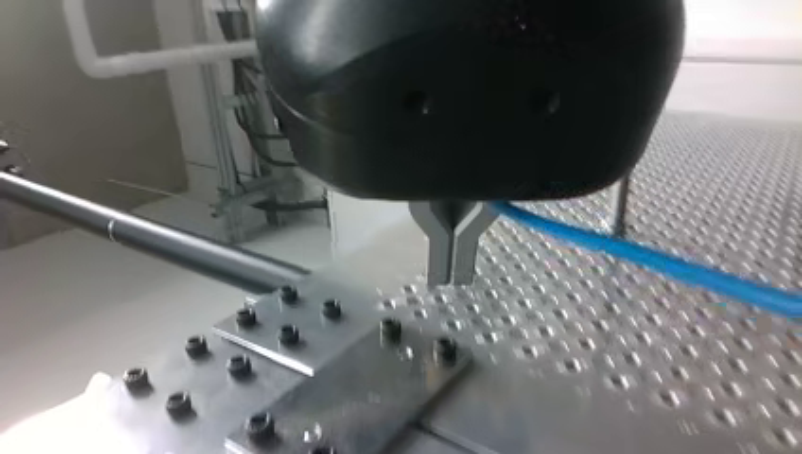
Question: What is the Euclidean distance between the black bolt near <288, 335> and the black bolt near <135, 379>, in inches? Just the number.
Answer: 2.6

